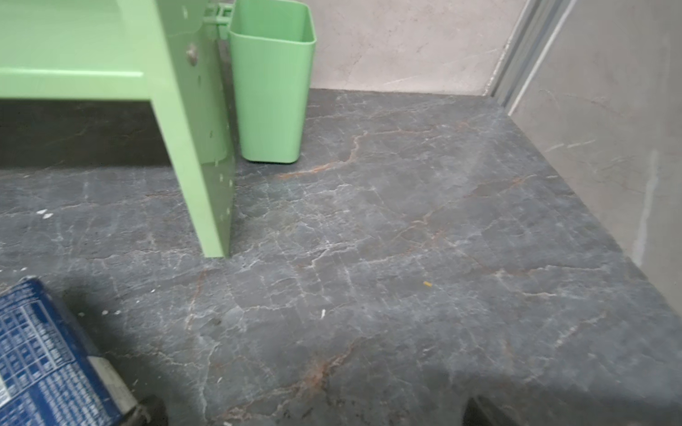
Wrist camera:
Q1. What depth does the camera see the spot at (125, 262) at?
[A] 3.8 inches
[B] 7.9 inches
A1. B

Q2. How much more depth does the spot at (266, 164) have than the spot at (221, 391)?
[A] 2.5 inches
[B] 5.2 inches
A2. B

Q3. Estimate the real-world distance between the spot at (288, 177) and the spot at (67, 209).
[A] 7.0 inches
[B] 70.4 inches
[C] 15.0 inches
[D] 32.5 inches
A3. A

Q4. Distance, the spot at (221, 391) to the spot at (125, 262)?
[A] 8.4 inches
[B] 16.0 inches
[C] 4.4 inches
A4. C

Q5. distance from camera to the spot at (665, 131)?
[A] 17.7 inches
[B] 12.1 inches
[C] 26.1 inches
A5. B

